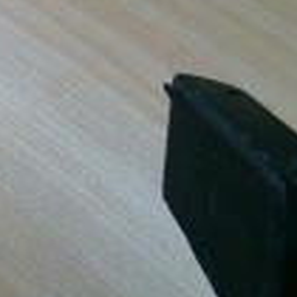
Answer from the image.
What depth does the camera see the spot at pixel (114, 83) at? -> It's about 23.6 centimetres away.
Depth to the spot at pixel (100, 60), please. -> 23.9 centimetres, roughly.
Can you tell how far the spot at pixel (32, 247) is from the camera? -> 20.4 centimetres.
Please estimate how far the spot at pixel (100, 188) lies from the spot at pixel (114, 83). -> Around 4.3 centimetres, point to point.
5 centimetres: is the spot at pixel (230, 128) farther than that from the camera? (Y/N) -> Y
